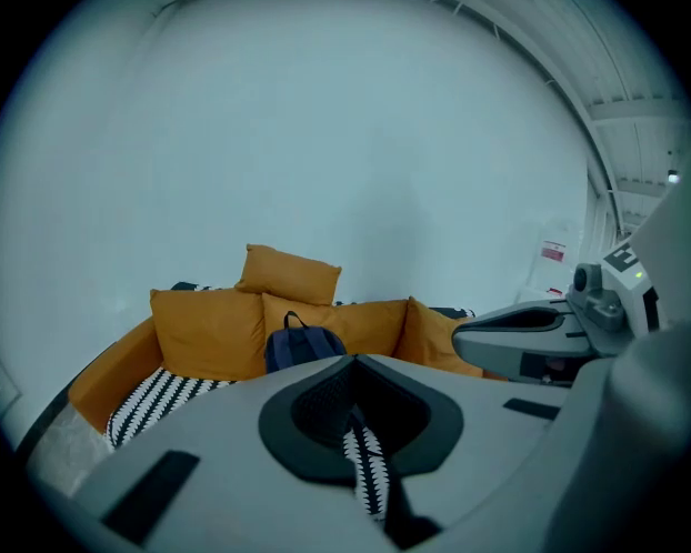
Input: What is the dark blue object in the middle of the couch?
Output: A backpack
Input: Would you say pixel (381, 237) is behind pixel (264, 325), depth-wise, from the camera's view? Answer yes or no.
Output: yes
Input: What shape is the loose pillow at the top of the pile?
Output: Roughly rectangular
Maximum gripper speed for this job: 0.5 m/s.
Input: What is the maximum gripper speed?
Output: 0.5 m/s
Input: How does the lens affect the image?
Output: It is a wide fisheye view with curved lines and dark corners.
